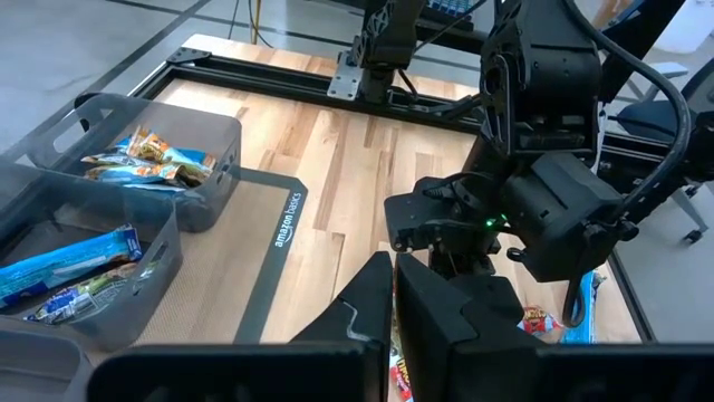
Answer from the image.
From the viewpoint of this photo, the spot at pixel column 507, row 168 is 285 millimeters away.
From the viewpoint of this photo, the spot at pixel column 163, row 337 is 346 millimeters away.
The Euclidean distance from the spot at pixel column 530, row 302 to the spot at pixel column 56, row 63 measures 2757 millimeters.
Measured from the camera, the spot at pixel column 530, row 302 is 431 millimeters away.
